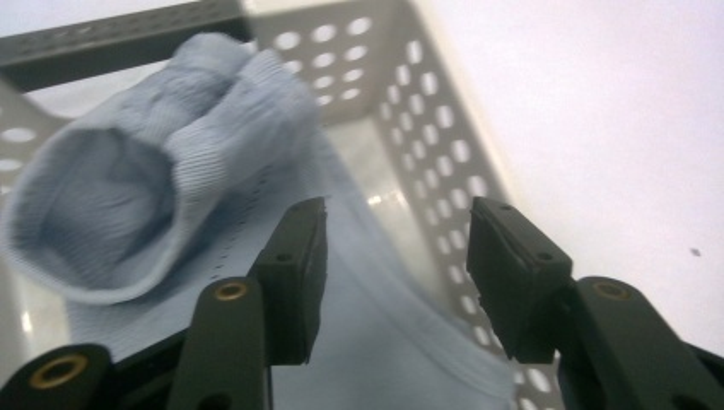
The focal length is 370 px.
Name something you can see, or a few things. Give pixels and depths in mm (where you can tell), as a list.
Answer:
- basket wall [427, 128]: 157 mm
- cloth [156, 171]

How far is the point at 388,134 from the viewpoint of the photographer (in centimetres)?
19.6

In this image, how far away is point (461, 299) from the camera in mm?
178

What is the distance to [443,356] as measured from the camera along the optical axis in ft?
0.591

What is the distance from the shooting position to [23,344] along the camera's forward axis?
15.9cm

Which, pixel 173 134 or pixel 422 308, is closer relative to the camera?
pixel 173 134

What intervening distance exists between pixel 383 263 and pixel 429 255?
2.6 cm

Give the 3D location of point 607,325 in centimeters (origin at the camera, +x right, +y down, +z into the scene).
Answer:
(3.9, 1.9, 5.9)

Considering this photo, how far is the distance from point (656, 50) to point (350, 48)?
9.49 inches

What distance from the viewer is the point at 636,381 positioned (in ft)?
0.159

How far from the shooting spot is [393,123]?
0.188 meters

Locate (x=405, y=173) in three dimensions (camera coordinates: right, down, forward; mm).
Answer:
(22, -17, 193)

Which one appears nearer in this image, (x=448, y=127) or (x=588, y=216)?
(x=448, y=127)

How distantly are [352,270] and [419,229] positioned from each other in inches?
1.66

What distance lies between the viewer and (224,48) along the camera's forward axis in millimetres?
123

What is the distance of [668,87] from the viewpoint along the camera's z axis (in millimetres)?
255

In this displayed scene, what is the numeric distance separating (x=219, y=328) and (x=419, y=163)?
0.433ft

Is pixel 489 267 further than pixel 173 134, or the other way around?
pixel 173 134
